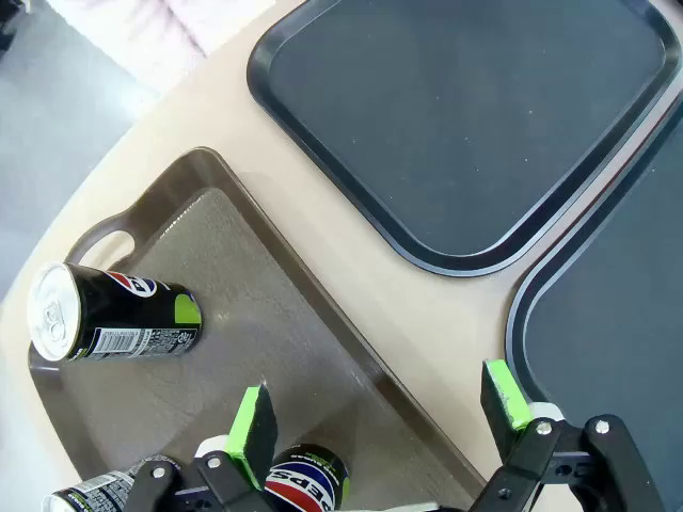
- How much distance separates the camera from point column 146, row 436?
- It's 26.4 cm away.
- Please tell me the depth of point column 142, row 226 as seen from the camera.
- Estimated at 28.0 cm.
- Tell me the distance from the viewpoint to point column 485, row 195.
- Somewhere near 23.9 cm.
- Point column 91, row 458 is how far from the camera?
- Looks like 26.6 cm.
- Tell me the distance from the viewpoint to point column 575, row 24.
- Roughly 23.8 cm.
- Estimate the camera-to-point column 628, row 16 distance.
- About 22.7 cm from the camera.
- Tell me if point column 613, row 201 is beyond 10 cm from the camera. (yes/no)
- yes
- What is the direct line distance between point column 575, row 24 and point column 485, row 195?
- Around 18.8 cm.
